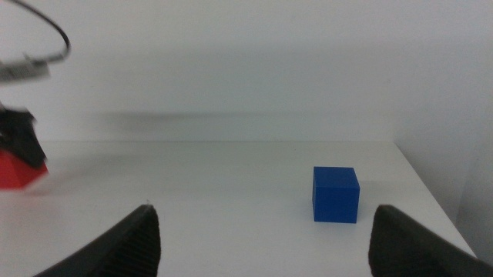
**From the tips of the fingers, how far is it to the blue cube?
A: 31 centimetres B: 4 centimetres C: 16 centimetres D: 8 centimetres**
A

